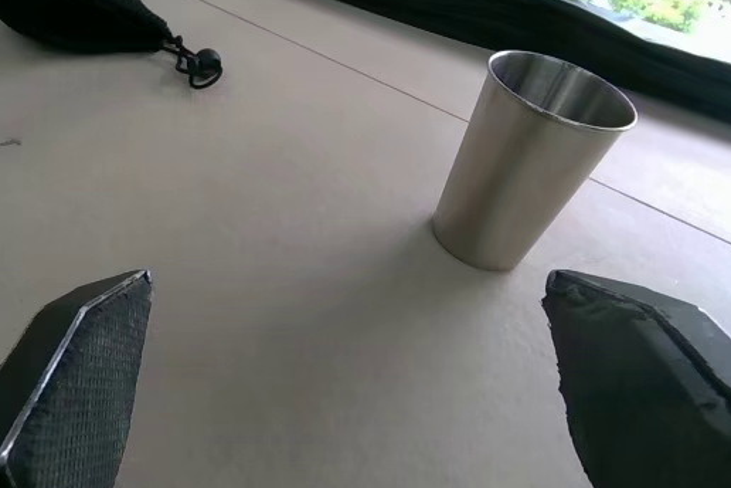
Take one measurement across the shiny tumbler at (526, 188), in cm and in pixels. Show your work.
Physical size ≈ 9.1 cm
Endpoints: (497, 270), (572, 64)
Size in the image = √((572 − 497)² + (270 − 64)²) = 219 px
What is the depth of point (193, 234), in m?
0.217
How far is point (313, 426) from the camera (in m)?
0.161
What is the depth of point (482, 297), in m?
0.222
